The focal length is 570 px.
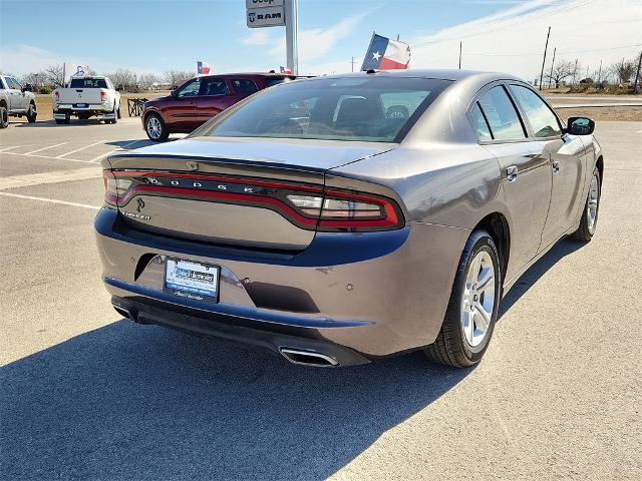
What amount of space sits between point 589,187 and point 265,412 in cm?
380

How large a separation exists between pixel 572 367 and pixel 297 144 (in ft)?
6.21

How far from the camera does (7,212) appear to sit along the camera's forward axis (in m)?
6.96

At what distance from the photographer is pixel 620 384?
113 inches

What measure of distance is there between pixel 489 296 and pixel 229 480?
1.75 m

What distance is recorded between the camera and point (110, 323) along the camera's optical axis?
3.70m

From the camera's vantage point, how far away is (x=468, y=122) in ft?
10.3

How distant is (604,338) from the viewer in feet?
11.2

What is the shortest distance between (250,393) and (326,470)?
2.30ft

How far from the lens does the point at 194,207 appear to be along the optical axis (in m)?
2.58

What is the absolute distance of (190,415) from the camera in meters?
2.64

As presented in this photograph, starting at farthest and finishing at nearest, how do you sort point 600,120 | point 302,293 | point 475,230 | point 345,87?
point 600,120 > point 345,87 > point 475,230 > point 302,293

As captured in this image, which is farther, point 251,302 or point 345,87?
point 345,87

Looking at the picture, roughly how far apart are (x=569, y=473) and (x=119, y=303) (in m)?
2.21

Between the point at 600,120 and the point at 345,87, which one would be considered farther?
the point at 600,120

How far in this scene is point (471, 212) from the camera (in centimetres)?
279

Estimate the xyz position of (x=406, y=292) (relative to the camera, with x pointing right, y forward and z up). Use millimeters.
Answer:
(365, 2408, -220)

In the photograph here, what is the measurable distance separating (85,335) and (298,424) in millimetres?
1664

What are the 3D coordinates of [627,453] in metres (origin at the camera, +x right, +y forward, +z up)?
(1.25, 2.32, -0.87)

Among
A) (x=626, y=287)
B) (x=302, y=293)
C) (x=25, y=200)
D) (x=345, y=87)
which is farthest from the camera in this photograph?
(x=25, y=200)

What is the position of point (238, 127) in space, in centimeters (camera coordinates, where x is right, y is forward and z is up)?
(-50, 341, 68)

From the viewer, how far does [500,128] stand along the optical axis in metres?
3.45

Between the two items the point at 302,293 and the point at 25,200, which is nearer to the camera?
the point at 302,293
